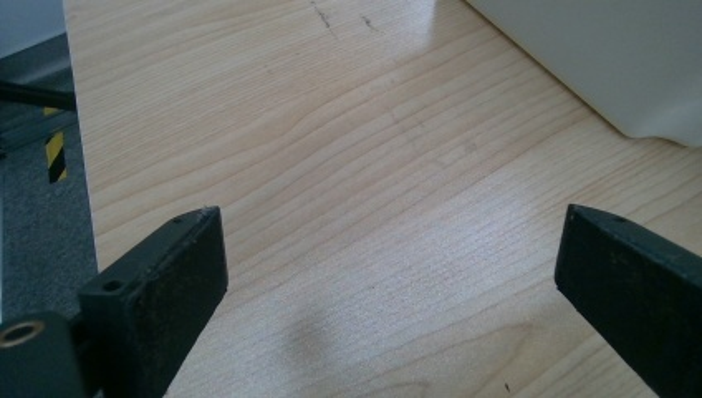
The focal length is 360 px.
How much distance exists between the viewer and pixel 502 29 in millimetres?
183

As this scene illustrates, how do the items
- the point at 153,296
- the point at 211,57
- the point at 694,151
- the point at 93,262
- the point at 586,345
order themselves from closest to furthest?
the point at 153,296, the point at 586,345, the point at 694,151, the point at 211,57, the point at 93,262

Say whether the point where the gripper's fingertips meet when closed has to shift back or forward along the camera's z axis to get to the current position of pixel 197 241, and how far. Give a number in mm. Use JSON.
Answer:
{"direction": "back", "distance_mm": 32}

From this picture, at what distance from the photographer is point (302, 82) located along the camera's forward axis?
0.187 meters

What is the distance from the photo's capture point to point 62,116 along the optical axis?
1005mm

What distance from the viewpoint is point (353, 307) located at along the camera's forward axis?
131 millimetres

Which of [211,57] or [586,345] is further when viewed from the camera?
[211,57]

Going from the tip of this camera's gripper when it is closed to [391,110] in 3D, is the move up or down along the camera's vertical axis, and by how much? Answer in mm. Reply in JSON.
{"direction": "up", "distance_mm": 49}

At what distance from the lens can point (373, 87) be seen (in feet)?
0.590

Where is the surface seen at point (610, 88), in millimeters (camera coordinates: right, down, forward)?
(105, -44, 143)

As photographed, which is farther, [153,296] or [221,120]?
[221,120]

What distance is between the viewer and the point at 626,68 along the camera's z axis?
0.132 meters

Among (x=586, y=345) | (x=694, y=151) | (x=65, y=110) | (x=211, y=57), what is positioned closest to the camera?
(x=586, y=345)

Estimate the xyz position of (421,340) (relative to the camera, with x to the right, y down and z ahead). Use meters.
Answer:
(0.025, 0.049, 0.124)

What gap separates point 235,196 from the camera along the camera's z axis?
15.9 cm

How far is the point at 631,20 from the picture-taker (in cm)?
12.2

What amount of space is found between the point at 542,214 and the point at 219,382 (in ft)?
0.442

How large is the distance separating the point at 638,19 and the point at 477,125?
0.064m

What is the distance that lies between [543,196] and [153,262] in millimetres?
139

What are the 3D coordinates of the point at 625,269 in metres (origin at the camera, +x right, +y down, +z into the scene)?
(0.056, 0.014, 0.072)

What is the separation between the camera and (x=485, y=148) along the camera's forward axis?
0.514 ft

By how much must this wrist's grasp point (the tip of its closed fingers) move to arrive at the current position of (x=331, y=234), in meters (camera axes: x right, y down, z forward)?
(-0.018, 0.008, 0.033)

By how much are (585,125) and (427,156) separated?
0.071 m

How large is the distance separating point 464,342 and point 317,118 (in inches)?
4.57

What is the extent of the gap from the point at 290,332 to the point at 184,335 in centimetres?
5.8

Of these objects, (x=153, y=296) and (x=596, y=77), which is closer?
(x=153, y=296)

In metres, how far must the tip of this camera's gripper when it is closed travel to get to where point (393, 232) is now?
0.032
